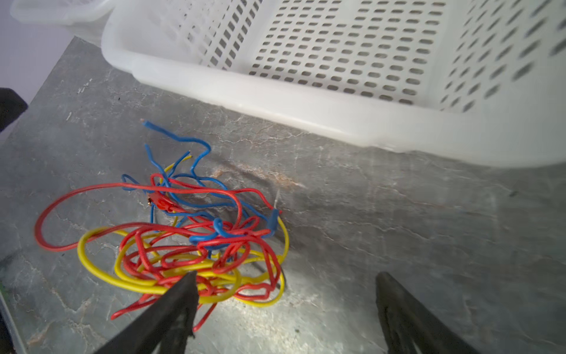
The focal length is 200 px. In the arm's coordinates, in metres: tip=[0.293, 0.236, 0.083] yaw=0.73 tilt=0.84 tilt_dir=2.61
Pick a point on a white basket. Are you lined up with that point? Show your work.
White basket: at (464, 64)
Spot straight below the gripper: (312, 265)
Offset right in the image ≈ 0.115 m
Offset up in the image ≈ 0.121 m
Image right, in the arm's axes = (cos(yaw), sin(yaw)) = (cos(0.73), sin(0.73)) = (0.745, 0.667)
Image up, in the arm's axes = (-sin(yaw), cos(yaw)) = (-0.667, 0.745)
Move = offset right * image right + offset up * image up = 0.115 * (0.745, 0.667) + 0.121 * (-0.667, 0.745) = (0.005, 0.167) m
New position = tip + move = (0.293, 0.236) + (0.005, 0.167) = (0.298, 0.403) m
Distance to move = sqrt(0.005^2 + 0.167^2) = 0.167 m
Lined up (within 0.02 m)? 0.167 >= 0.02, so no
